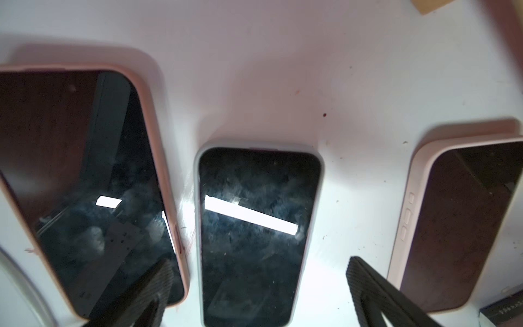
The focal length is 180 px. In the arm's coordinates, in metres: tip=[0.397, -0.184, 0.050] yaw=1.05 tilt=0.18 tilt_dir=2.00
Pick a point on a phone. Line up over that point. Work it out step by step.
Phone: at (257, 185)
Going straight down, the gripper lands at: (254, 225)
Error right in the image ≈ 0.001 m
Error up in the image ≈ 0.028 m
Image right, in the arm's axes = (cos(yaw), sin(yaw)) = (cos(1.05), sin(1.05)) = (0.498, 0.867)
Image up, in the arm's axes = (-sin(yaw), cos(yaw)) = (-0.867, 0.498)
Move = error right × image right + error up × image up = 0.001 × (0.498, 0.867) + 0.028 × (-0.867, 0.498) = (-0.024, 0.015) m
Target = tip + move = (0.397, -0.184) + (-0.024, 0.015) = (0.373, -0.169) m
Length of the move = √((-0.024)² + 0.015²) = 0.028 m
Lined up to begin with (within 0.02 m)? 0.028 ≥ 0.02, so no
